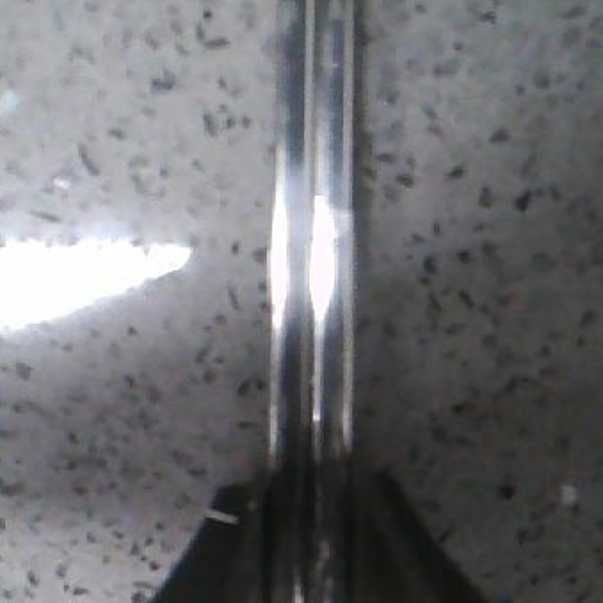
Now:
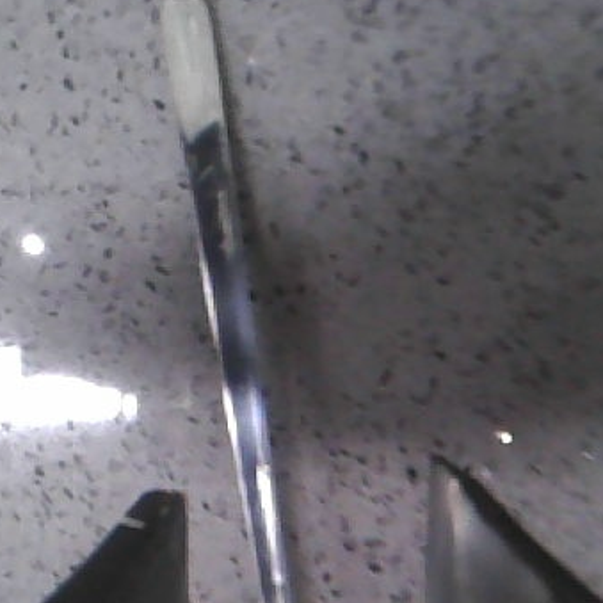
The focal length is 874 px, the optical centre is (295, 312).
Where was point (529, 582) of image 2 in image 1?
on the gripper
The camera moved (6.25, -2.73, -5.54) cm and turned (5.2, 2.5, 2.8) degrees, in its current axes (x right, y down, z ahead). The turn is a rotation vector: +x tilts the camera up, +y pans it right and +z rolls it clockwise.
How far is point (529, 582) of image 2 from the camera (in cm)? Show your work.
Match in image 1: it moves with the camera, so can't triangulate
Estimated depth ≈ 8.6 cm
